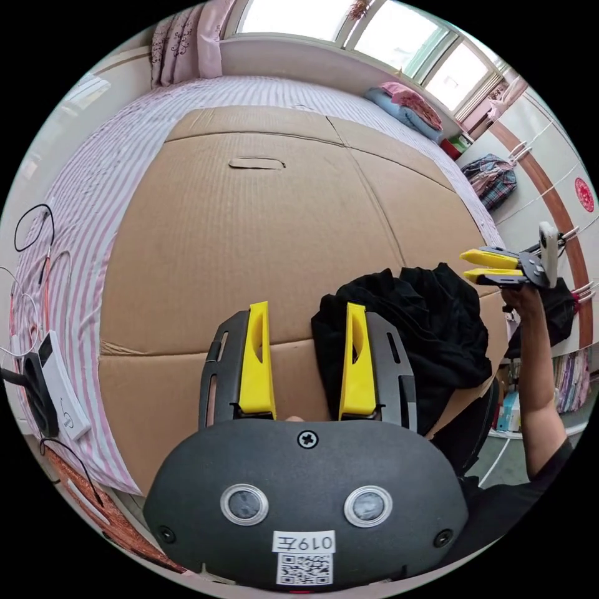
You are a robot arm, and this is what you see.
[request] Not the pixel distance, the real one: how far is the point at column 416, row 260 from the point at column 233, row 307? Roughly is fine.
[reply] Roughly 42 cm
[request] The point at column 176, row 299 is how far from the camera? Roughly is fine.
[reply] Roughly 22 cm
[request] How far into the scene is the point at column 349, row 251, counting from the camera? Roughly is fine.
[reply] Roughly 32 cm
